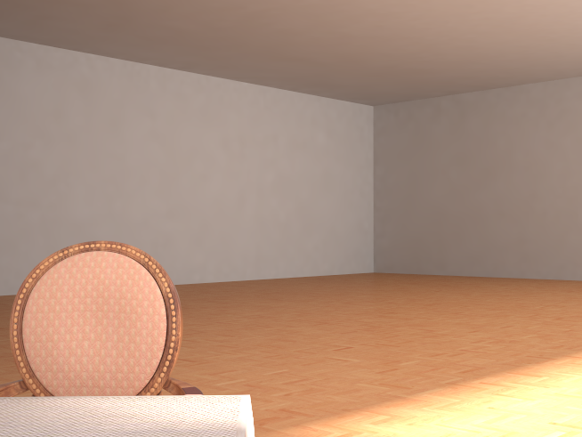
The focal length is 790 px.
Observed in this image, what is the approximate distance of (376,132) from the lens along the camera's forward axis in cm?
1901

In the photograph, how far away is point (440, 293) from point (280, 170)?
5534 millimetres

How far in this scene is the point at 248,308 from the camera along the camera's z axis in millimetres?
9982

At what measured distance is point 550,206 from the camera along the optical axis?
628 inches

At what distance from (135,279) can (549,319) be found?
7503mm

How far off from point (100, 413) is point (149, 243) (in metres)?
13.3

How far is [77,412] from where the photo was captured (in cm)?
118

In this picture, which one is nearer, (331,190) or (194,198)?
(194,198)

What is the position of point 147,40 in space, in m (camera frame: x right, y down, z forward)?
(-2.27, -2.80, 12.57)

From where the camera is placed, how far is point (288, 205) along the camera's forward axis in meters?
16.9

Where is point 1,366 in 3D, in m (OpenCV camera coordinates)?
(-2.09, 1.06, 5.64)

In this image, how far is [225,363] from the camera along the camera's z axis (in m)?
5.72

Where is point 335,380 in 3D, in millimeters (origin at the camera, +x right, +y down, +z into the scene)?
(284, 1043, 5041)

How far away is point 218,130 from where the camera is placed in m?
15.5

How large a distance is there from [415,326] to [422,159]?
34.5ft

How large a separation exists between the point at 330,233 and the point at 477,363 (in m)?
12.2

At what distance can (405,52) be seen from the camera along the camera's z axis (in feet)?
44.3

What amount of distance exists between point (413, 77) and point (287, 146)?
3.05 meters

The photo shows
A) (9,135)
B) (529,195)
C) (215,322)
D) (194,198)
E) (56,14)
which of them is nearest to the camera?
(215,322)

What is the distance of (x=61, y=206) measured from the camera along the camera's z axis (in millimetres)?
13010

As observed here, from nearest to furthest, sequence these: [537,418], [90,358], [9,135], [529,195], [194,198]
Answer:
1. [90,358]
2. [537,418]
3. [9,135]
4. [194,198]
5. [529,195]

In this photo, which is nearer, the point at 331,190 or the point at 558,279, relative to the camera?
the point at 558,279

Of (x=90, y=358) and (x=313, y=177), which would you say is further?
(x=313, y=177)
